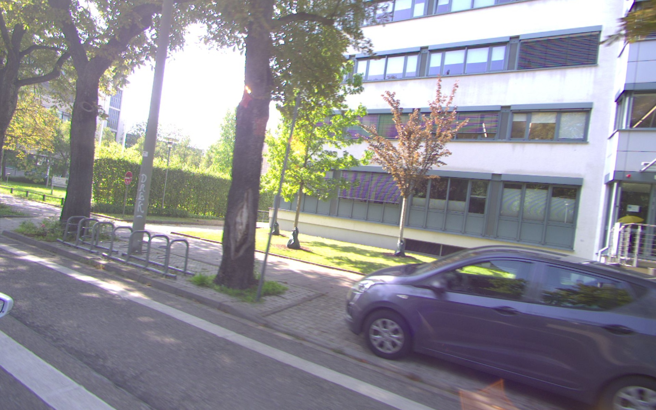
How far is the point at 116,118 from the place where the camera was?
62.6m

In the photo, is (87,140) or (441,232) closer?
(87,140)

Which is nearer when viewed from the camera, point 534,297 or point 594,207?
point 534,297

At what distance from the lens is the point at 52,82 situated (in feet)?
43.6

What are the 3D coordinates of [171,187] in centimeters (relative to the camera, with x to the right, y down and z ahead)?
(-955, -157, 2030)

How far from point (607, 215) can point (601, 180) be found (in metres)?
1.55

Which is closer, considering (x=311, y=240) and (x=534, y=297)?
(x=534, y=297)

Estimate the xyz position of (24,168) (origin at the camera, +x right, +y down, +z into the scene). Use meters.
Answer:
(-33.72, -4.91, 37.30)

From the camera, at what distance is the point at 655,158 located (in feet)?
37.3

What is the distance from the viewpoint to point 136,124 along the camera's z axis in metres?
57.6

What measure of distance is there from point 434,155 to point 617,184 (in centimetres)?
631

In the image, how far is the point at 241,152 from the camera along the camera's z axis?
5.93 metres

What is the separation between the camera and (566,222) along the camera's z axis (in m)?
14.0

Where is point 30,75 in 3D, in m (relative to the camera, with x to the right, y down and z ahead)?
(-11.88, -5.30, 13.39)

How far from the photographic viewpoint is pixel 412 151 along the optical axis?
13935 millimetres

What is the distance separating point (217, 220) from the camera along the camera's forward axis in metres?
23.4

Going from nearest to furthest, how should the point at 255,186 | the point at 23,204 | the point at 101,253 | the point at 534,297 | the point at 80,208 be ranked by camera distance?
the point at 534,297, the point at 255,186, the point at 101,253, the point at 80,208, the point at 23,204

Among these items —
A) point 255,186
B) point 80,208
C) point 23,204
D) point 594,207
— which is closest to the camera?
point 255,186

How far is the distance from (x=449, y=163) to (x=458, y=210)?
2191 millimetres

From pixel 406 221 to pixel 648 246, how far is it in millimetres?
8963

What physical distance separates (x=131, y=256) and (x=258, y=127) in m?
4.09

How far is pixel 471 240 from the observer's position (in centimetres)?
1553

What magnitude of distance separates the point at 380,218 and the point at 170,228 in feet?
34.4
